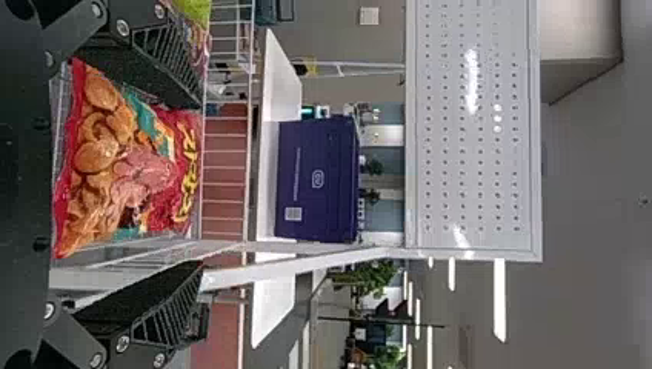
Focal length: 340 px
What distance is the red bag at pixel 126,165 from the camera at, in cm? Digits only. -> 29.7
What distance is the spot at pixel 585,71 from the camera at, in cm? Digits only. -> 217.9
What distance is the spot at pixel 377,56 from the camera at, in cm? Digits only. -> 223.0
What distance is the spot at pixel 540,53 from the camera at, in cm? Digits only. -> 206.8
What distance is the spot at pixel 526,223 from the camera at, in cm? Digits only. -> 47.5
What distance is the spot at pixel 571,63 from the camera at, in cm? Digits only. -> 210.1
